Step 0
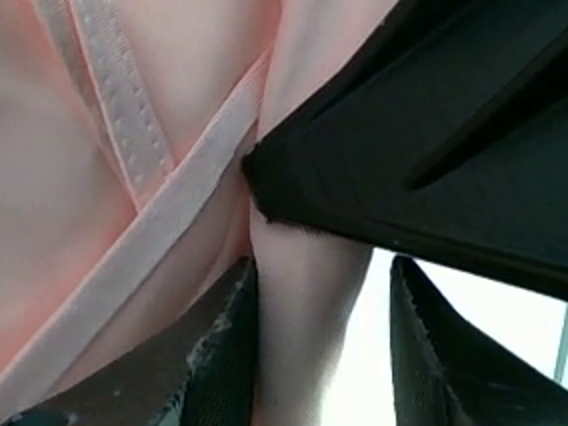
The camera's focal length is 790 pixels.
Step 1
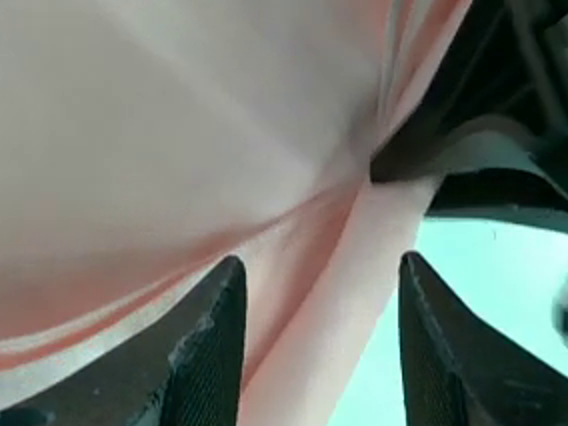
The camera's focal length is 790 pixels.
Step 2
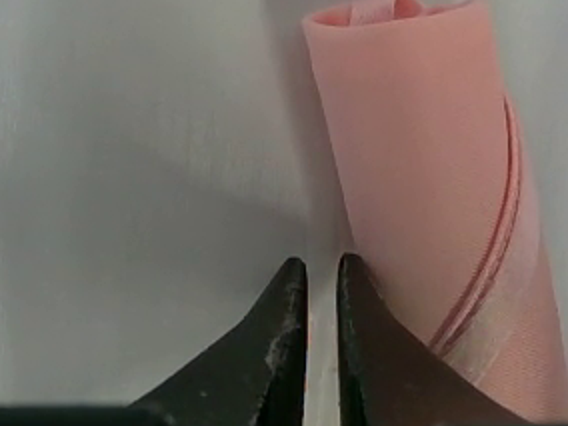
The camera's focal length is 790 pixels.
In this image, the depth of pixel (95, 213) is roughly 13.7 centimetres.
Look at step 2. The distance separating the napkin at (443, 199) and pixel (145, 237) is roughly 5.4 centimetres.
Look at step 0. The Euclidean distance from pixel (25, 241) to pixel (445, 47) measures 7.2 centimetres.
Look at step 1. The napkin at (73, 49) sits 22.5 centimetres from the camera.
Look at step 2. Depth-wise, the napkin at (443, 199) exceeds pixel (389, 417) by 6.3 centimetres.
